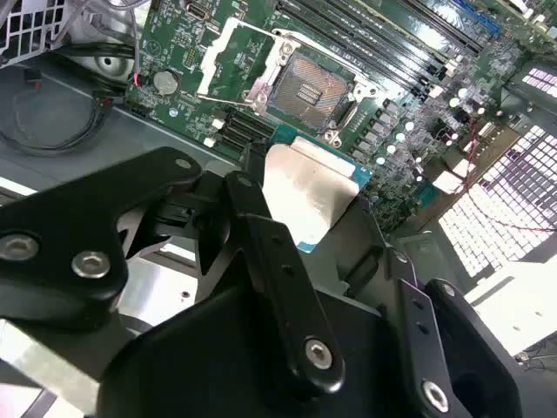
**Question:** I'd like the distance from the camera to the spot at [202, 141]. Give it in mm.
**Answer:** Close to 329mm.

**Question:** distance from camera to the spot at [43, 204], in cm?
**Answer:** Looks like 7.1cm.

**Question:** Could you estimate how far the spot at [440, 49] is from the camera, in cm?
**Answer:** 27.3cm from the camera.

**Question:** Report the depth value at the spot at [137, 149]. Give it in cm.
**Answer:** Estimated at 27.9cm.

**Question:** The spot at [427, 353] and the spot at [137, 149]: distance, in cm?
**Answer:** I'd say 26.3cm.

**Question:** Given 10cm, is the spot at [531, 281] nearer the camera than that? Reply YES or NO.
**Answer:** NO

